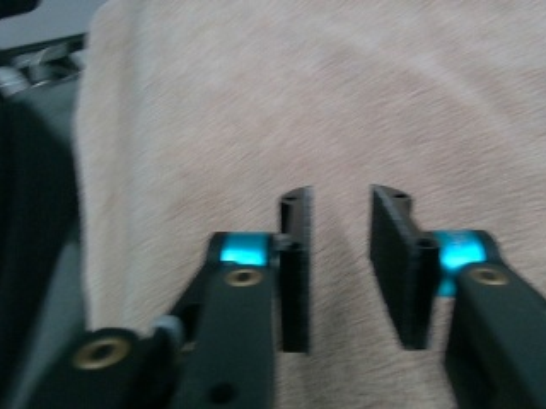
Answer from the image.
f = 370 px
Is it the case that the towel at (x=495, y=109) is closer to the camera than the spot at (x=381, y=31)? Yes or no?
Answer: Yes
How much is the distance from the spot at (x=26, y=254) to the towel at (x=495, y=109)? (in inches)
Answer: I get 10.1 inches.
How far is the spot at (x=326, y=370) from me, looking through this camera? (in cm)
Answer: It's about 12.5 centimetres away.
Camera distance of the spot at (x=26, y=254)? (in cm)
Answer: That's 21.5 centimetres.
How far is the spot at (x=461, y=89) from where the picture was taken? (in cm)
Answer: Approximately 17.8 centimetres.
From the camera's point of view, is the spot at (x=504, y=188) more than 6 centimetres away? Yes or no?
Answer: Yes
